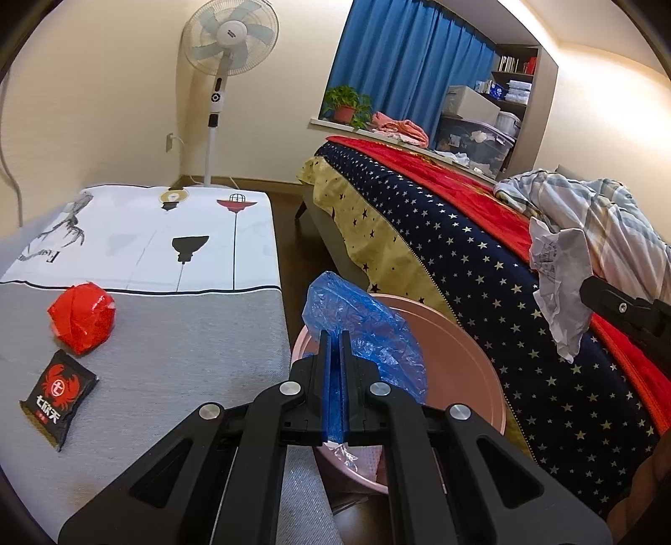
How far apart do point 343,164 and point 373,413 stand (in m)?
0.773

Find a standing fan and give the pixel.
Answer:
[227, 54]

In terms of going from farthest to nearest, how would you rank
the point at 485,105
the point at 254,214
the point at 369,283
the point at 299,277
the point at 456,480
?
the point at 485,105
the point at 299,277
the point at 369,283
the point at 254,214
the point at 456,480

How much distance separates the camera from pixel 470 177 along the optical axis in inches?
72.16

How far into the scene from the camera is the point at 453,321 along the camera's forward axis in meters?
0.333

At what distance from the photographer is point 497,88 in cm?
175.9

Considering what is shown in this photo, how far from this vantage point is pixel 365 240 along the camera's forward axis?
573mm

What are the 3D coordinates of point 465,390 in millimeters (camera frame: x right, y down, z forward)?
(172, 155, 286)

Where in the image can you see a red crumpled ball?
(81, 316)

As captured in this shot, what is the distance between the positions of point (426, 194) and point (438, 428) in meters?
0.435

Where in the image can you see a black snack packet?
(56, 392)

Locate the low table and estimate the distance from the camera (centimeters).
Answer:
[176, 347], 19.3 centimeters

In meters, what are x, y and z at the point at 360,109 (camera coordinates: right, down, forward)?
(0.183, -1.194, 1.599)

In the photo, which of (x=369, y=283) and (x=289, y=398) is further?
(x=369, y=283)

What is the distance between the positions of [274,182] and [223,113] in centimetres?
54.9

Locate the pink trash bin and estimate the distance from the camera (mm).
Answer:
[470,356], 297 mm

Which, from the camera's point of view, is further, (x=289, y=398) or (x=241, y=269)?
(x=241, y=269)

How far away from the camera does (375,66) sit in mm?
1678

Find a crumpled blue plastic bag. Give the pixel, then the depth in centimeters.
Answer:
(364, 330), 12.9 centimeters

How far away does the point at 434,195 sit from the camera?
0.420 metres

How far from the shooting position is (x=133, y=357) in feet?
0.546

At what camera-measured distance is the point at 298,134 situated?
4.484 feet
